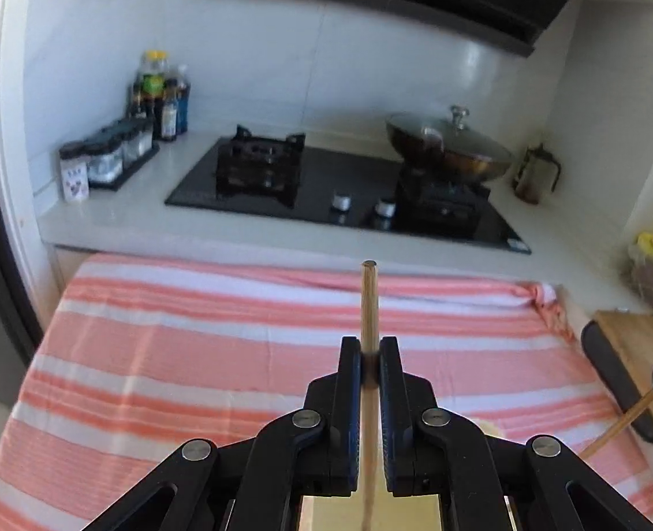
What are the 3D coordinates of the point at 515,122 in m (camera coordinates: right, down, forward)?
(0.598, -0.462, 0.964)

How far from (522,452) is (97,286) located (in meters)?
0.57

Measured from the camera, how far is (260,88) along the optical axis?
918 mm

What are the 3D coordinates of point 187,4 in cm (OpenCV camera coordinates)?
(-41.6, -71.8, 74.8)

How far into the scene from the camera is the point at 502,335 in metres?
0.53

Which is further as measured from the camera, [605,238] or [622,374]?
[605,238]

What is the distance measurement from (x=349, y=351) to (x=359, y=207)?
2.004ft

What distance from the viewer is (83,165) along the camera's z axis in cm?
52.4

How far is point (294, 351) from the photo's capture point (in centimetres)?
45.1

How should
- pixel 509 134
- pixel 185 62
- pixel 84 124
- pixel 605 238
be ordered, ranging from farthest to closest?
pixel 509 134 > pixel 185 62 > pixel 605 238 > pixel 84 124

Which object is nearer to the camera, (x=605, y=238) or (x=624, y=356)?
(x=624, y=356)

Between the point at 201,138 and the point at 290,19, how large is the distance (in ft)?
1.35

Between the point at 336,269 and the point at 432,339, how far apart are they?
7.12 inches

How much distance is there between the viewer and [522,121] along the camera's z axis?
0.96m

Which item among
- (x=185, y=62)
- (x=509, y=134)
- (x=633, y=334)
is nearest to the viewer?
(x=633, y=334)

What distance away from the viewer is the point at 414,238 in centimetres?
64.3

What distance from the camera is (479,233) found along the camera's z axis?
0.70 m

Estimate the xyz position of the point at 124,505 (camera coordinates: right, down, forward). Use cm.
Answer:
(-4.1, 4.6, 4.9)

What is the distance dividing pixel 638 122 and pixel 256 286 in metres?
0.93

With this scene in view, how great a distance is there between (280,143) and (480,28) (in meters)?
0.61

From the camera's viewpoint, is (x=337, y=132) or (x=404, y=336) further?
(x=337, y=132)

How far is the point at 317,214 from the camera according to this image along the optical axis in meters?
0.65

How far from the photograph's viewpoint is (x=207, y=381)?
39.2 cm
